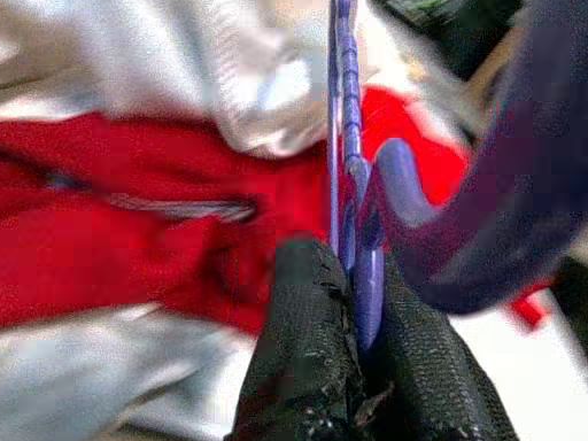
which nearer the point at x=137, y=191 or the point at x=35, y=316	the point at x=35, y=316
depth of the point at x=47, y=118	20.2 cm
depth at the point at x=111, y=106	20.5 cm
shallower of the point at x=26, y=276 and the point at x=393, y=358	the point at x=393, y=358
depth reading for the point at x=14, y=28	18.3 cm
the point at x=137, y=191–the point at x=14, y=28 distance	7.5 cm
